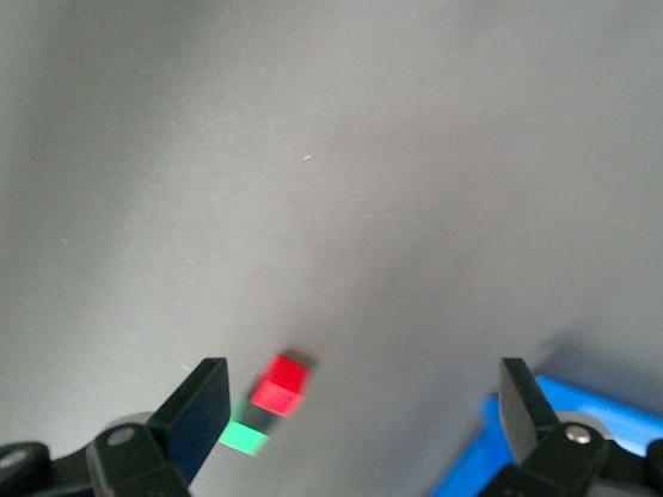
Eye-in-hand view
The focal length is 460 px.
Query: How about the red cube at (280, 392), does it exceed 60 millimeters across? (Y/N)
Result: N.
